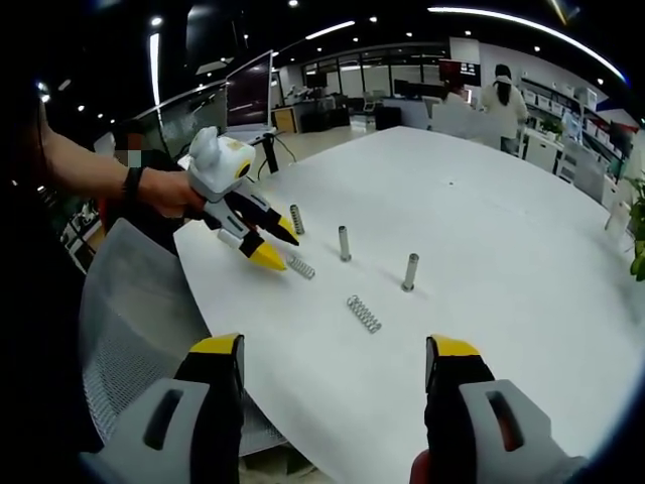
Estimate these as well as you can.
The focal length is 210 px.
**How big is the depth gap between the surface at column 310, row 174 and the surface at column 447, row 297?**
350 mm

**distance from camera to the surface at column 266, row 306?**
278 mm

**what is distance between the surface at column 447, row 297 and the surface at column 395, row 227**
162 mm

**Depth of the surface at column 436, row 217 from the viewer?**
373 mm

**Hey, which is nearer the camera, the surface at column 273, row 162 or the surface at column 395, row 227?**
The surface at column 395, row 227

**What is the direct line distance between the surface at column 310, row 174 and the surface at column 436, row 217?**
375 mm

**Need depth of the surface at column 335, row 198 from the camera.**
471 mm

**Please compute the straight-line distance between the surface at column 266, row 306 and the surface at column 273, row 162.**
651 mm

